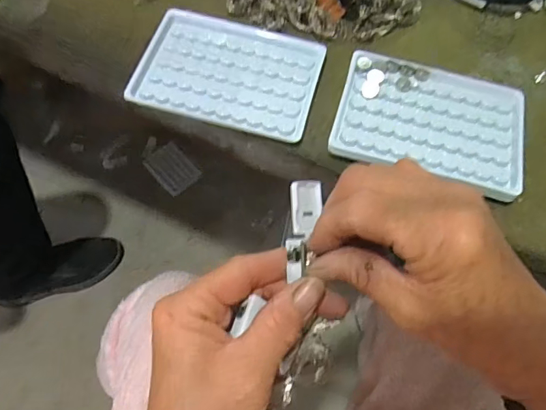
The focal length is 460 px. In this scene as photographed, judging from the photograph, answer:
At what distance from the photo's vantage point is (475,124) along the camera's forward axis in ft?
1.09

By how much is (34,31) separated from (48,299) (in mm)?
741

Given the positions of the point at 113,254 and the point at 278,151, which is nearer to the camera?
the point at 278,151

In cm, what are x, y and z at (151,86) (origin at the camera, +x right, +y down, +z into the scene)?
(-8.9, -8.7, 33.9)

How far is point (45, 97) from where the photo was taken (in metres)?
1.09

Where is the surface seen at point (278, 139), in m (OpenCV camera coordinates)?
(0.004, -0.046, 0.327)

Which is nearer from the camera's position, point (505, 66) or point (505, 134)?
point (505, 134)

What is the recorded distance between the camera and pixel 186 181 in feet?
3.64

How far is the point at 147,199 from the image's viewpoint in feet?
3.65

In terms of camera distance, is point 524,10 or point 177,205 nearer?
point 524,10

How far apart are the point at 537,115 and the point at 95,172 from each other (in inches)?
38.86

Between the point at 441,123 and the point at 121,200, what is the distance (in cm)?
92.0

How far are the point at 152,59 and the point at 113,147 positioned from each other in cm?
82.9

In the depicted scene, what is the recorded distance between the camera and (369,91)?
0.34m

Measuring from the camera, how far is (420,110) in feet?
1.10

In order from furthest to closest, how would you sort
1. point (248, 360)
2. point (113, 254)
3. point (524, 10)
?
point (113, 254) > point (524, 10) > point (248, 360)

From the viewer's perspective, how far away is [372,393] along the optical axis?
0.48m

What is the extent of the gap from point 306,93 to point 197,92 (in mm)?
80

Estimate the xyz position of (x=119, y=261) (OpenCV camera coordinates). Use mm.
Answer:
(-343, 126, 1026)

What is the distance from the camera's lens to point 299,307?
228 mm

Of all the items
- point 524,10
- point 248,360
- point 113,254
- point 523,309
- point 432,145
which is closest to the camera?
point 523,309

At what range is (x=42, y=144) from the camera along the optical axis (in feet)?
3.69

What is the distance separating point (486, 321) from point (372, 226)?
0.06 m
